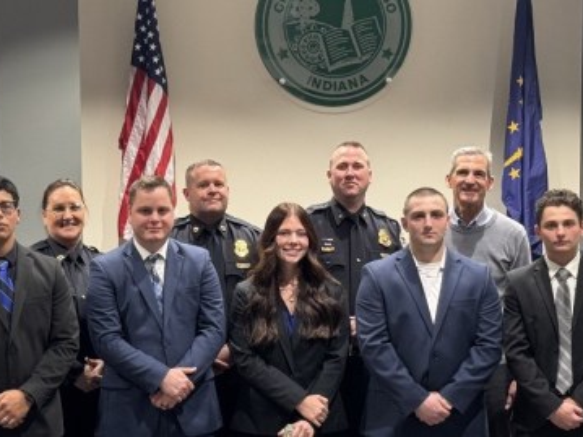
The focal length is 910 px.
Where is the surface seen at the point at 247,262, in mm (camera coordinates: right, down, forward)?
(-186, 186, 3853)

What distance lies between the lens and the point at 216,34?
5.76 meters

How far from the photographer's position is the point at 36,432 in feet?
10.1

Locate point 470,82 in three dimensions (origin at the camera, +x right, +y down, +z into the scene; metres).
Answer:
(1.16, -0.89, 6.04)

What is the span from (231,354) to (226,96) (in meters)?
2.71

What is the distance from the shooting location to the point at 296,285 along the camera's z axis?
344 cm

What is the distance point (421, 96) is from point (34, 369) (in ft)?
11.9

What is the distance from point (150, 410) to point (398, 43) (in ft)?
11.3

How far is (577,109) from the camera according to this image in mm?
6112

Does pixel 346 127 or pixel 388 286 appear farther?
pixel 346 127

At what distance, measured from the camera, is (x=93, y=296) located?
3265 millimetres

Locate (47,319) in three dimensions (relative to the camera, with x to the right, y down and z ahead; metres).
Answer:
(-0.85, 0.35, 3.13)

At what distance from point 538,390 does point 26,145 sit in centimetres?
316

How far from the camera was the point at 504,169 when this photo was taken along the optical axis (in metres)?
5.94

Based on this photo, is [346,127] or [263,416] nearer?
[263,416]

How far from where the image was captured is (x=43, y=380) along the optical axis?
306 centimetres

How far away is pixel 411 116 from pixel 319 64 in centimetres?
71

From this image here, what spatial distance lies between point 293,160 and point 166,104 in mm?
910

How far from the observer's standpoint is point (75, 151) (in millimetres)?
5208

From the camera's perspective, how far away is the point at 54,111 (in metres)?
5.17

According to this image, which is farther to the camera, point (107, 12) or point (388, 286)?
point (107, 12)
